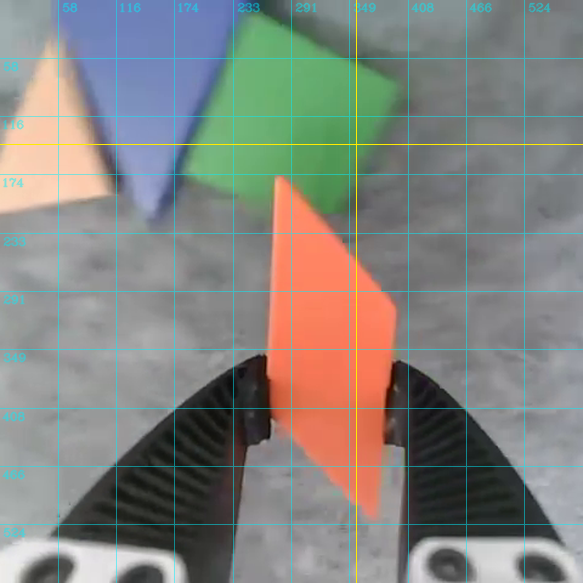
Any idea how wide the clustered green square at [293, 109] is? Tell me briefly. 0.037 metres
